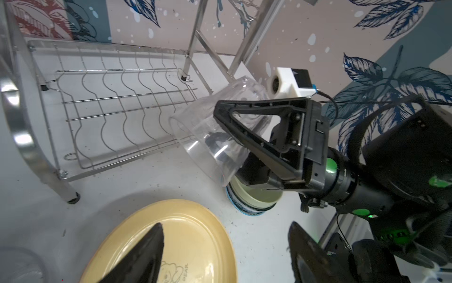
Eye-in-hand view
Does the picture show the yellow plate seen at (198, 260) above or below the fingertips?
below
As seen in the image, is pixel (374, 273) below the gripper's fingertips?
yes
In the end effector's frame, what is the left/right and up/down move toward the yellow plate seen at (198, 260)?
left: 4.0 cm, down: 18.6 cm
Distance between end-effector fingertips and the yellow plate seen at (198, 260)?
approximately 20.7 cm
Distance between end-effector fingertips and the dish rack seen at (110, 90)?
approximately 41.9 cm
